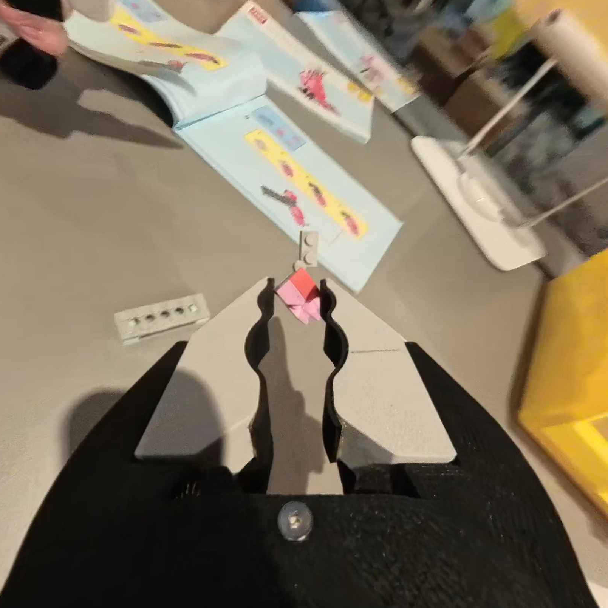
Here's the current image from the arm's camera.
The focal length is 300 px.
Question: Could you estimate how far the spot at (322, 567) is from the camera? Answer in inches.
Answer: 1.7

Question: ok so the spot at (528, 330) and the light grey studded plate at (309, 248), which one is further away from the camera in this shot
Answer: spot at (528, 330)

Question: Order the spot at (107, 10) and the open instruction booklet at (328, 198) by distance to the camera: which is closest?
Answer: spot at (107, 10)

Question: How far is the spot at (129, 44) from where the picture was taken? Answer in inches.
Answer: 10.1

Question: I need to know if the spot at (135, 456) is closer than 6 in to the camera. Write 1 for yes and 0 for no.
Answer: 1

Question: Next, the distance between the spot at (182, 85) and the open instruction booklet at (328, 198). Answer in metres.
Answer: 0.146

